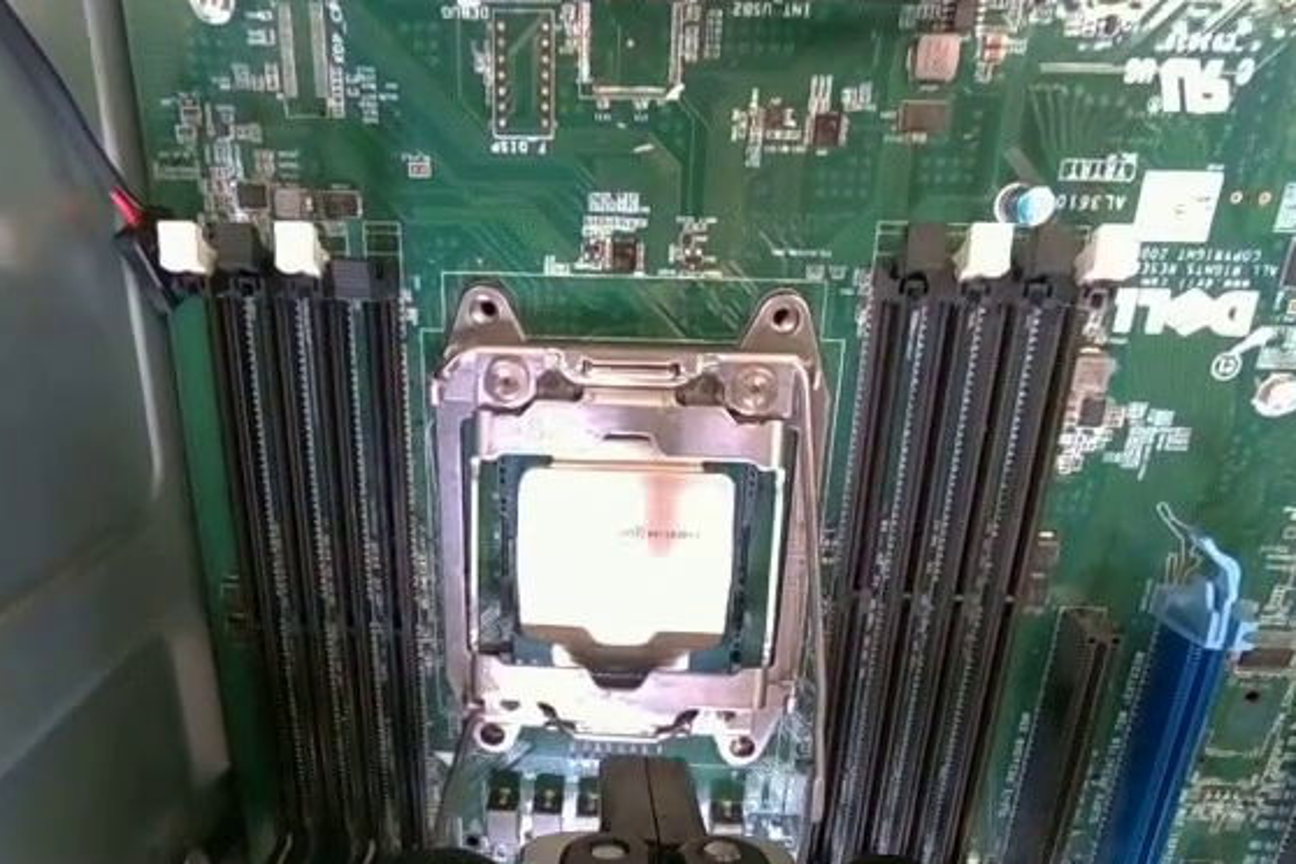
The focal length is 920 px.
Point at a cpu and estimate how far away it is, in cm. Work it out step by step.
Position in the image: (623, 546)
Opposite edges: (517, 556), (733, 563)
Span in pixels = sqrt((733 - 517)^2 + (563 - 556)^2) = 216 px
Real span: about 4.3 cm
Distance = focal length * real span / span in pixels = 920 * 4.3 / 216 = 18.3 cm
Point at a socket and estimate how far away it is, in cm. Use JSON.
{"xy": [632, 379], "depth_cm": 17.1}
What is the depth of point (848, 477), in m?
0.178
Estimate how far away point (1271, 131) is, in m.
0.153
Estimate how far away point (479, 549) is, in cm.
18.7
